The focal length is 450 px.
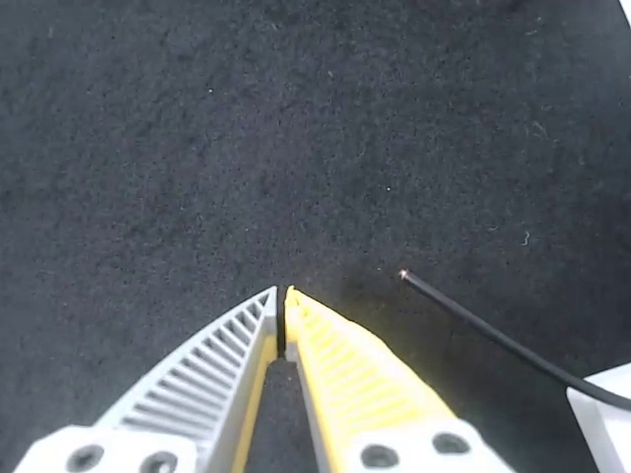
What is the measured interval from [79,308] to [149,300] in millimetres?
25

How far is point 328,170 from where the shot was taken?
0.509 feet

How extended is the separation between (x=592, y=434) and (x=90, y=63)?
210 millimetres

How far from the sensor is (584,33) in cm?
15.4

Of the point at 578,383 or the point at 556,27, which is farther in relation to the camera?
the point at 556,27

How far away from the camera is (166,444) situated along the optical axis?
0.071 m

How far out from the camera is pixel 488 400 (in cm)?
13.3

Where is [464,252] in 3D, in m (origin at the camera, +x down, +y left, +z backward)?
(0.007, -0.051, -0.143)

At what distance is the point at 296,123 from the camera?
16.1cm

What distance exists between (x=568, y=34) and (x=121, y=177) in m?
0.166

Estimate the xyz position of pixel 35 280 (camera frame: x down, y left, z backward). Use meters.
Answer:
(0.018, 0.096, -0.161)

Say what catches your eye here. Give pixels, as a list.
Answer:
- black wire (493, 334)

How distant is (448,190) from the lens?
0.487ft

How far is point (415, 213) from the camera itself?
148 mm

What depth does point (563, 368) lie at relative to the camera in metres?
0.133

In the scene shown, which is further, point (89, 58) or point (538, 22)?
point (89, 58)

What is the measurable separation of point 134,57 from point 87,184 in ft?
0.174

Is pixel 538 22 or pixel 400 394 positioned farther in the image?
pixel 538 22
